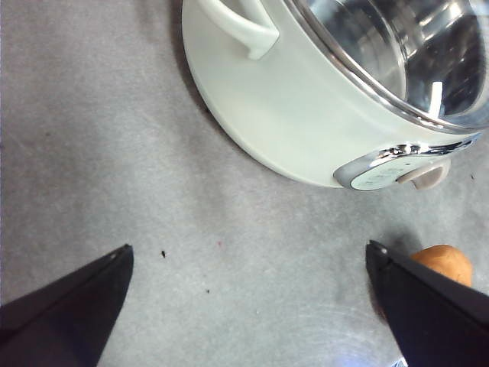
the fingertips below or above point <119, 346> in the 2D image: above
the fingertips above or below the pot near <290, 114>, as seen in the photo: below
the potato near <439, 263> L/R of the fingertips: right
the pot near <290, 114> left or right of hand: right
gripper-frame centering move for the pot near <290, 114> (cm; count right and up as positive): [2.5, 3.7]
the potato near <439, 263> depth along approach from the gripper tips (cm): 15.3
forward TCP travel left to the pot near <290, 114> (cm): 10.4
